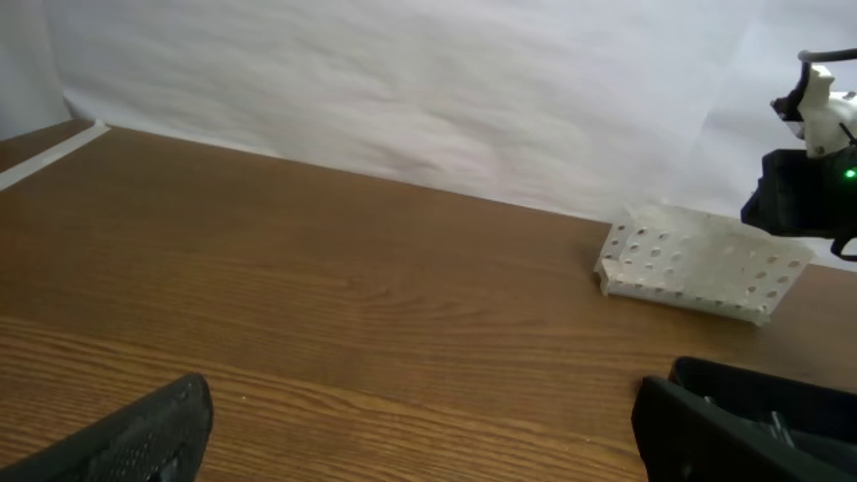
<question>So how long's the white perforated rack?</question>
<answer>195 millimeters or so.</answer>
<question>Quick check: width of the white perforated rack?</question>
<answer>Somewhere near 103 millimeters.</answer>
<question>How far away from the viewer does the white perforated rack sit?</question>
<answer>I'd estimate 451 millimeters.</answer>
